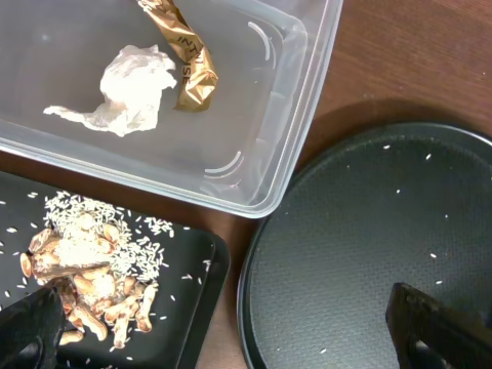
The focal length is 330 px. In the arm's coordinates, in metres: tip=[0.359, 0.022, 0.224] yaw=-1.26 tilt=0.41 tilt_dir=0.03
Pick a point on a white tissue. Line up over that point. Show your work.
White tissue: at (131, 87)
Where the gripper would land: (199, 204)
Error right in the picture: about -0.055 m
Error up in the picture: about 0.100 m
Picture right, in the arm's axes = (cos(yaw), sin(yaw)) = (cos(-1.26), sin(-1.26)) = (0.306, -0.952)
Picture up, in the arm's axes = (-sin(yaw), cos(yaw)) = (0.952, 0.306)
Move = error right * picture right + error up * picture up = -0.055 * (0.306, -0.952) + 0.100 * (0.952, 0.306) = (0.078, 0.083) m
Goal = tip + move = (0.359, 0.022) + (0.078, 0.083) = (0.437, 0.105) m
Distance to move = sqrt(0.078^2 + 0.083^2) = 0.114 m
Lined up before moving (within 0.02 m)? 0.114 >= 0.02, so no
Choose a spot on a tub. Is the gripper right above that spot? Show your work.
Tub: at (295, 122)
Where the gripper would land: (199, 204)
Error right in the picture: about 0.062 m
Error up in the picture: about 0.069 m
Picture right, in the arm's axes = (cos(yaw), sin(yaw)) = (cos(-1.26), sin(-1.26)) = (0.306, -0.952)
Picture up, in the arm's axes = (-sin(yaw), cos(yaw)) = (0.952, 0.306)
Move = error right * picture right + error up * picture up = 0.062 * (0.306, -0.952) + 0.069 * (0.952, 0.306) = (0.085, -0.038) m
Goal = tip + move = (0.359, 0.022) + (0.085, -0.038) = (0.444, -0.016) m
Distance to move = sqrt(0.085^2 + (-0.038)^2) = 0.093 m
Lined up (within 0.02 m)? 0.093 >= 0.02, so no
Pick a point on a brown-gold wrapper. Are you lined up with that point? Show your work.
Brown-gold wrapper: at (181, 51)
Where the gripper would land: (199, 204)
Error right in the picture: about -0.017 m
Error up in the picture: about 0.138 m
Picture right, in the arm's axes = (cos(yaw), sin(yaw)) = (cos(-1.26), sin(-1.26)) = (0.306, -0.952)
Picture up, in the arm's axes = (-sin(yaw), cos(yaw)) = (0.952, 0.306)
Move = error right * picture right + error up * picture up = -0.017 * (0.306, -0.952) + 0.138 * (0.952, 0.306) = (0.126, 0.058) m
Goal = tip + move = (0.359, 0.022) + (0.126, 0.058) = (0.485, 0.080) m
Distance to move = sqrt(0.126^2 + 0.058^2) = 0.139 m
Lined up (within 0.02 m)? 0.139 >= 0.02, so no
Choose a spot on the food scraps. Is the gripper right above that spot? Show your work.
Food scraps: at (89, 273)
Where the gripper would land: (199, 204)
Error right in the picture: about -0.104 m
Error up in the picture: about -0.063 m
Picture right, in the arm's axes = (cos(yaw), sin(yaw)) = (cos(-1.26), sin(-1.26)) = (0.306, -0.952)
Picture up, in the arm's axes = (-sin(yaw), cos(yaw)) = (0.952, 0.306)
Move = error right * picture right + error up * picture up = -0.104 * (0.306, -0.952) + (-0.063) * (0.952, 0.306) = (-0.092, 0.080) m
Goal = tip + move = (0.359, 0.022) + (-0.092, 0.080) = (0.267, 0.102) m
Distance to move = sqrt((-0.092)^2 + 0.080^2) = 0.122 m
Lined up (within 0.02 m)? 0.122 >= 0.02, so no
